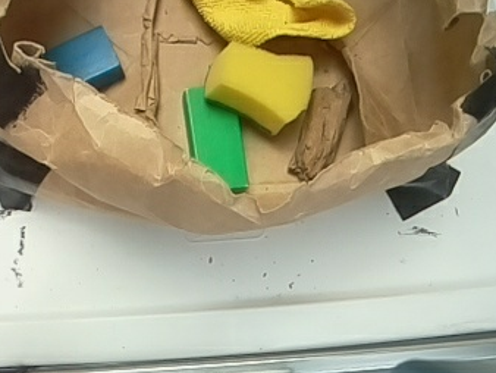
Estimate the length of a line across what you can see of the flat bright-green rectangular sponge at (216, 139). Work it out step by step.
True size ≈ 3.0 cm
Edges: (189, 144), (243, 136)
Apparent size = √((243 - 189)² + (144 - 136)²) = 55 px
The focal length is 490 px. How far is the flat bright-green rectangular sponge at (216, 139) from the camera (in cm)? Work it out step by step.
Distance = focal length × true size / apparent size = 490 × 3.0 / 55 = 26.7 cm
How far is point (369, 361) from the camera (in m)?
0.273
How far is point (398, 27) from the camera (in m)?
0.284
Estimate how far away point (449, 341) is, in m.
0.273
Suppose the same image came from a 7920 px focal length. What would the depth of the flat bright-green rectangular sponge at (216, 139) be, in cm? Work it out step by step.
Distance = focal length × true size / apparent size = 7920 × 3.0 / 55 = 432.0 cm
